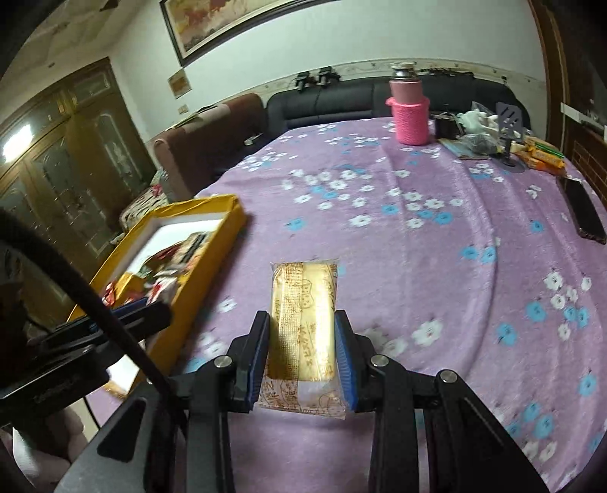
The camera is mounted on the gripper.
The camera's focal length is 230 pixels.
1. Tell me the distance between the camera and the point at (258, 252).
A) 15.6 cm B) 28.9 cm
B)
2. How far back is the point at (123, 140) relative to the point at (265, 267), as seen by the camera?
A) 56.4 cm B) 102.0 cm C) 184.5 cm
C)
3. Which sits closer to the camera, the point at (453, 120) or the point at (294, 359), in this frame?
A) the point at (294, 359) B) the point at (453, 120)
A)
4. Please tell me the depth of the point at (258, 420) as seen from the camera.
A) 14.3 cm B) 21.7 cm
A)
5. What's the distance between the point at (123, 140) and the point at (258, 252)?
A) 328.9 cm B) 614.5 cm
A)
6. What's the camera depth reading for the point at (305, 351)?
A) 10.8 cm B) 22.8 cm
A)
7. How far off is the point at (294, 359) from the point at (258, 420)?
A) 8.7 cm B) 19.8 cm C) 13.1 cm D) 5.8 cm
A)
